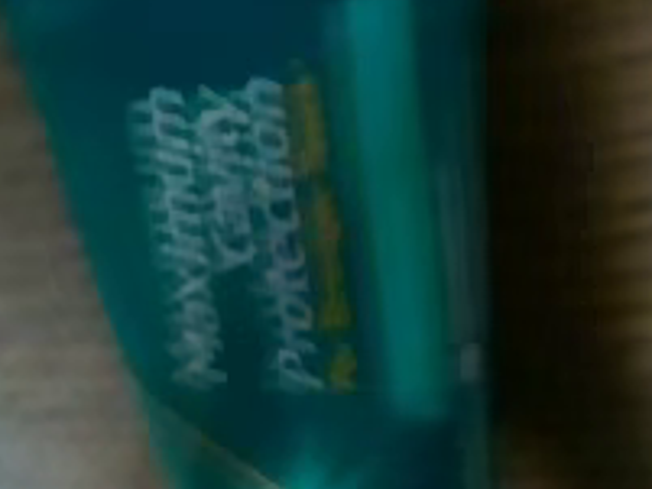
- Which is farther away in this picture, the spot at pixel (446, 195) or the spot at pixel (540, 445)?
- The spot at pixel (540, 445).
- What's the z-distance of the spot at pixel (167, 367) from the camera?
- 7.5 cm.
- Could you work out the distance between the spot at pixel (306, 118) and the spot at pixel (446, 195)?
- 1.0 cm.
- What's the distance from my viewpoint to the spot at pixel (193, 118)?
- 6.9 cm.
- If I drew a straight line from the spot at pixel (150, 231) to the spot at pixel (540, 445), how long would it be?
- 3.8 cm.
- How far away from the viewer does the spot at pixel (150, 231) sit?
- 7.2 cm.
